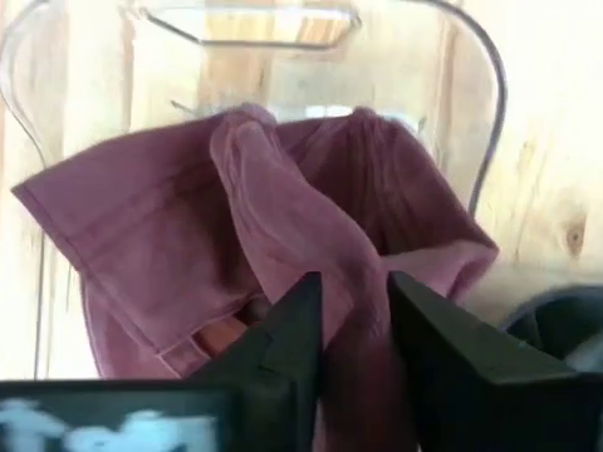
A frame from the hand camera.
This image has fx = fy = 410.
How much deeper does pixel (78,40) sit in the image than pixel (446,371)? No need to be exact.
~19cm
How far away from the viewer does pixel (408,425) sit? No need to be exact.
~9cm
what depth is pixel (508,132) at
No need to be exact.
~20cm
